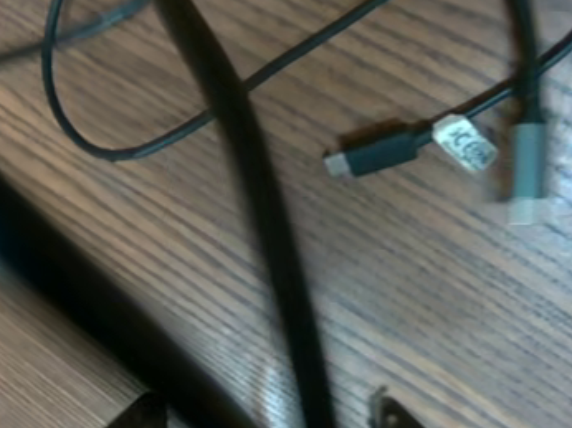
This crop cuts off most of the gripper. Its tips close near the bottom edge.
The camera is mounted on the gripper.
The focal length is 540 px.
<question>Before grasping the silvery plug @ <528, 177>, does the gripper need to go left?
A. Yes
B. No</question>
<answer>B</answer>
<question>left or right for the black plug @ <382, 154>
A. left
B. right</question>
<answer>B</answer>
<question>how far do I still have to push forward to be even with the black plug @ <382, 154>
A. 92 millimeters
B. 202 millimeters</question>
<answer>A</answer>
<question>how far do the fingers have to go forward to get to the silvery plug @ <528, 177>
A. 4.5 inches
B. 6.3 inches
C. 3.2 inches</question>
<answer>C</answer>
